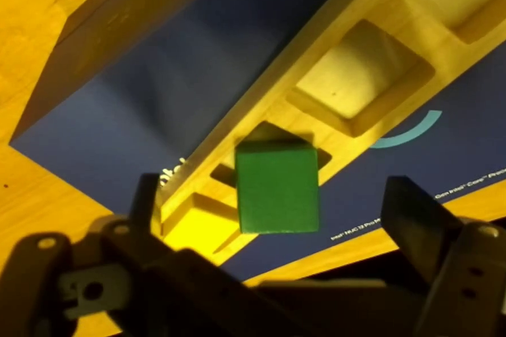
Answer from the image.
### Ignore everything else; how wide is the green block (inches)? Just the number.
1.2

### What is the depth value of the green block (inches)? Just the number.
6.5

### Ranking the slotted wooden board and the dark blue box by distance from the camera, which comes out farther?
dark blue box

